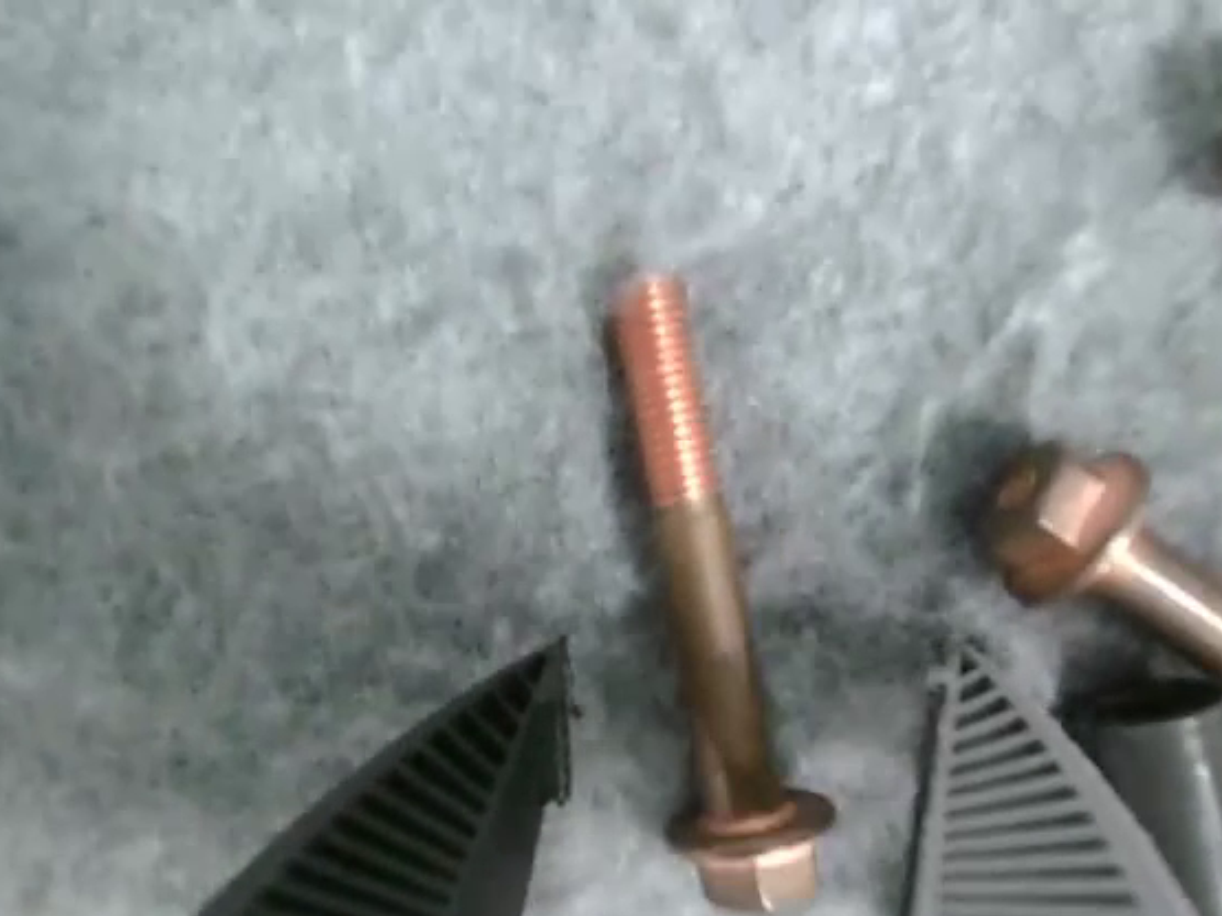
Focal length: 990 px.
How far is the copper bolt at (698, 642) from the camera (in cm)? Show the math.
Physical size: about 7.1 cm
Opposite edges: (607, 323), (774, 906)
Size in the image = sqrt((774 - 607)^2 + (906 - 323)^2) = 606 px
Depth = focal length * physical size / size in the image = 990 * 7.1 / 606 = 11.6 cm
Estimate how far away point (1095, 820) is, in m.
0.089
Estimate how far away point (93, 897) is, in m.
0.129
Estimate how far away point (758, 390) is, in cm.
12.2
